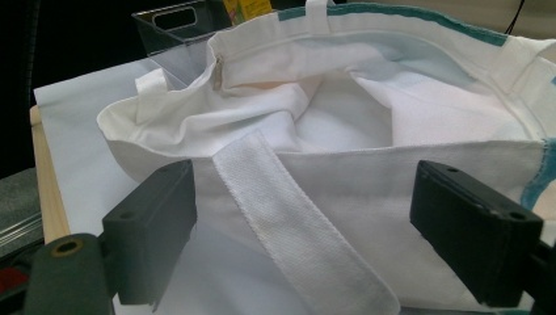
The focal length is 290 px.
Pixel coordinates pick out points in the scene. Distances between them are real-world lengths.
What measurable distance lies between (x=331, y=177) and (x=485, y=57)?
0.168 m

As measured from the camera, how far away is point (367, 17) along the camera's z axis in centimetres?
26.1

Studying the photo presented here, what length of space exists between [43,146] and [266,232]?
37.7cm

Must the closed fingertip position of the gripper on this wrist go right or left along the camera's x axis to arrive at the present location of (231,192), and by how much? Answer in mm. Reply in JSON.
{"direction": "left", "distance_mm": 27}

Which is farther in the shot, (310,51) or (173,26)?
(173,26)

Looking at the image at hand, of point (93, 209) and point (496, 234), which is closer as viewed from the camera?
point (496, 234)

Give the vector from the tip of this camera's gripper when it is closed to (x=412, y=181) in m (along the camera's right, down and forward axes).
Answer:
(0.050, 0.004, 0.011)

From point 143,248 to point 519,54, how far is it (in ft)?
0.776

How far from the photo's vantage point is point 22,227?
1116 millimetres

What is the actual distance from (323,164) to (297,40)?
0.222 meters

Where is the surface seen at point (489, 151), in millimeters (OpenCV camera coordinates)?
(87, -2, 116)

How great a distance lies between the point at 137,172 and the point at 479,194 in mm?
182

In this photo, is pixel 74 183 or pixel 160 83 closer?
pixel 160 83

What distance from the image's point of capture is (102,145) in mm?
327

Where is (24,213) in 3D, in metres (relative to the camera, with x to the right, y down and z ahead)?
(-1.050, 0.233, 1.173)

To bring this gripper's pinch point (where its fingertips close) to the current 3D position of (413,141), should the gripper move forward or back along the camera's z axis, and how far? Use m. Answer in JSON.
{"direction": "forward", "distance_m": 0.062}

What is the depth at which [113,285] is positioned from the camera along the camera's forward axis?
65 mm

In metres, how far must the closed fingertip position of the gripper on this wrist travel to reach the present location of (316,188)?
0.022

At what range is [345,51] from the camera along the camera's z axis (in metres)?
0.296

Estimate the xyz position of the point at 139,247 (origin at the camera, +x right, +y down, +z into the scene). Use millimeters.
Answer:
(-31, 20, 63)

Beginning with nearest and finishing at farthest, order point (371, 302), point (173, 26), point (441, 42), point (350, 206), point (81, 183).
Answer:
1. point (371, 302)
2. point (350, 206)
3. point (441, 42)
4. point (81, 183)
5. point (173, 26)

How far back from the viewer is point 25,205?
3.953ft

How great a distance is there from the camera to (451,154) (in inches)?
4.35

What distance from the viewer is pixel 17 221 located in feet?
3.754

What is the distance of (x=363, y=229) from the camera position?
0.442 ft

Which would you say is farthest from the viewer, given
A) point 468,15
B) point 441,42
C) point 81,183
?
point 468,15

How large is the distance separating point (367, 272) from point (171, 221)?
6.2cm
